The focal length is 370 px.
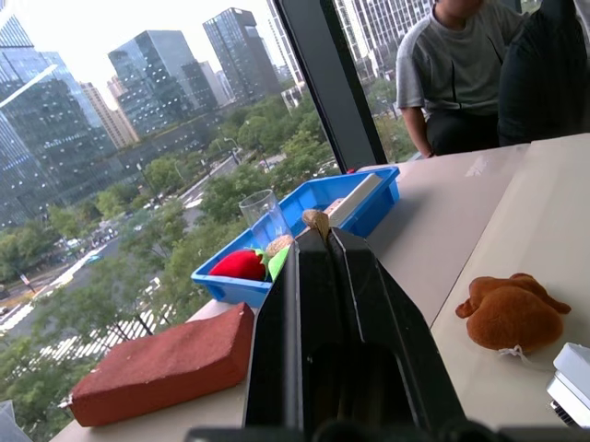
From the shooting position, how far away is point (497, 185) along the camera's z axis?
56.2cm

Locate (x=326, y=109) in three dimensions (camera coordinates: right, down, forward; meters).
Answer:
(0.130, -0.429, 1.332)

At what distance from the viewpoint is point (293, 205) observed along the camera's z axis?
0.744 metres

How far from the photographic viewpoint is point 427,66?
1.209 m

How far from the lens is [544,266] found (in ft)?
1.218

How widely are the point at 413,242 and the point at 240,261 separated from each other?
26.3cm

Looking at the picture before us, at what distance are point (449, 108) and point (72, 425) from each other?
1.309 m

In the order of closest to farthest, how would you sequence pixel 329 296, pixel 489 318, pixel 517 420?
pixel 329 296, pixel 517 420, pixel 489 318

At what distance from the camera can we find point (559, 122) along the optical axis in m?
0.782

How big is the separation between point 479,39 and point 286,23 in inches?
25.06

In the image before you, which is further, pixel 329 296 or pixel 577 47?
pixel 577 47

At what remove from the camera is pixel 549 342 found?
28.6 centimetres

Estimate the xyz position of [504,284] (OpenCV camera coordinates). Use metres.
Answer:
(0.191, 0.052, 0.324)

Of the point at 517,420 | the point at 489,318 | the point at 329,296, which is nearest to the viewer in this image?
the point at 329,296

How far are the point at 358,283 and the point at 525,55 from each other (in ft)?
3.109

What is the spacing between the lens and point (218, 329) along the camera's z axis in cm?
46.5

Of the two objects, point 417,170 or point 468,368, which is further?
point 417,170

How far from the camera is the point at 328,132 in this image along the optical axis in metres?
1.388

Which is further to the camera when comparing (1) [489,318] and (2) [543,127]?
(2) [543,127]

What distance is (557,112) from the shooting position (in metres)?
0.777

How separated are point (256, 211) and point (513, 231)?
0.366 metres

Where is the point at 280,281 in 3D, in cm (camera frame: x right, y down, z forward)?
(-0.2, 1.1, 7.5)
